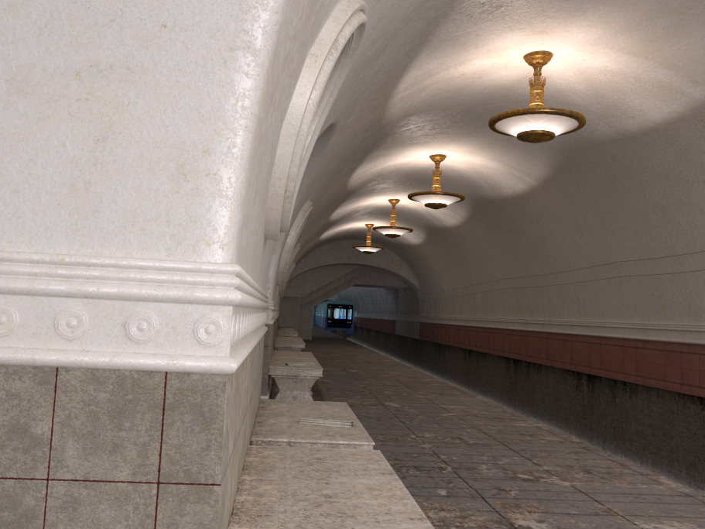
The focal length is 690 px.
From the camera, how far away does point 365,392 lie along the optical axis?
33.2 ft

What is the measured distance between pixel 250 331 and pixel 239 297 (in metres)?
0.90

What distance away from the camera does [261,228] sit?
9.48 feet

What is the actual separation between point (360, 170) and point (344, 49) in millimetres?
8289

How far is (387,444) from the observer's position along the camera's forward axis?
607 cm

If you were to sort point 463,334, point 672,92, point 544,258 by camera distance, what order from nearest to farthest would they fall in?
point 672,92
point 544,258
point 463,334

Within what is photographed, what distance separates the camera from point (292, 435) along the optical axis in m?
3.45

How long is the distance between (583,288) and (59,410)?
11940 millimetres

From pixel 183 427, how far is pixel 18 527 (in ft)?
1.40

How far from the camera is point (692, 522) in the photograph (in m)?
4.14

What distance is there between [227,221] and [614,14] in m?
5.84

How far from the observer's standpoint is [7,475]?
61.5 inches

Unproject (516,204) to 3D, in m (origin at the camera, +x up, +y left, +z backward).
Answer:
(1.17, -3.17, -13.33)

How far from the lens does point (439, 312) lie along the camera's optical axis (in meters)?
24.1

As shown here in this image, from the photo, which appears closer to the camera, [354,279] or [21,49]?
[21,49]

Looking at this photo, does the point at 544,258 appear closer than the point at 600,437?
No

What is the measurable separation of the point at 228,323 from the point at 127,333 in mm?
237

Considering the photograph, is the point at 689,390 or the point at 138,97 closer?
the point at 138,97

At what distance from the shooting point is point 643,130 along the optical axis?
8370 mm

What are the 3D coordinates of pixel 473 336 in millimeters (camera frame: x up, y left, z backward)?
(-2048, -3456, -19640)

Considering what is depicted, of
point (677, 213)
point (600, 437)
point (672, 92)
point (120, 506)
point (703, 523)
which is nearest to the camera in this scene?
point (120, 506)

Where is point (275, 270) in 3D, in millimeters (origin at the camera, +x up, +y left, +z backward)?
(-69, 865, -7646)

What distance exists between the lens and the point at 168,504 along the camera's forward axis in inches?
62.8
